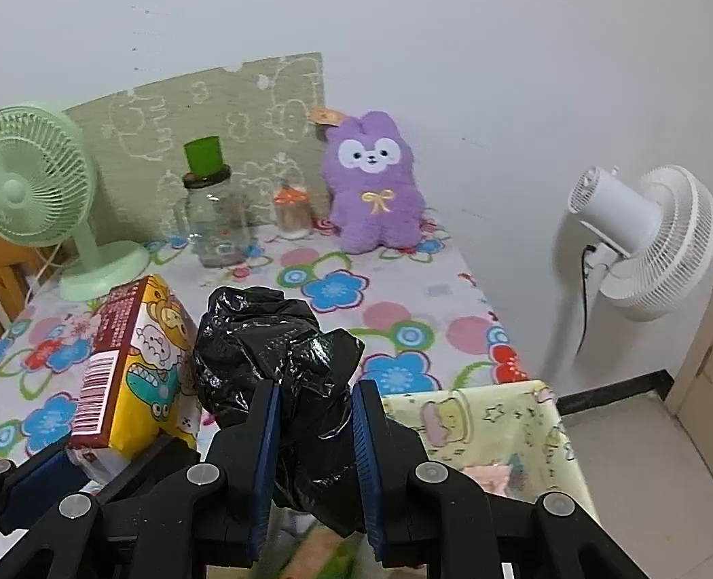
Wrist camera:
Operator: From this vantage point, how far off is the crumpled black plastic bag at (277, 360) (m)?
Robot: 0.124
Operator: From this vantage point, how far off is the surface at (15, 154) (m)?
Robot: 0.376
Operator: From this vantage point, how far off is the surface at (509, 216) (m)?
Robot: 0.756
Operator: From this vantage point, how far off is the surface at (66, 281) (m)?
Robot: 0.572
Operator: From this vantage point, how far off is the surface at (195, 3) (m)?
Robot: 0.502
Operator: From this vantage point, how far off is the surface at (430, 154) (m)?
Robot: 0.680
